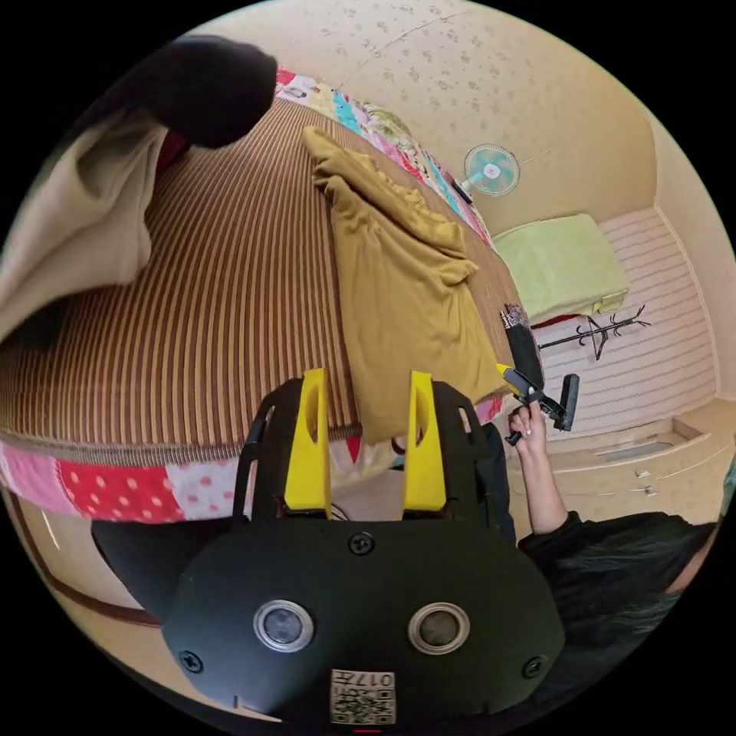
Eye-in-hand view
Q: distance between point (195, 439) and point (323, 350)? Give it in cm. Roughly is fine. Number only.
14
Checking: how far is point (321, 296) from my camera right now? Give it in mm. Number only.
226
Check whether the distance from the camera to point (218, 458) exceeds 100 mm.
yes
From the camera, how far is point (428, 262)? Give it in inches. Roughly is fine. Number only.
16
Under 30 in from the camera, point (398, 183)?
yes
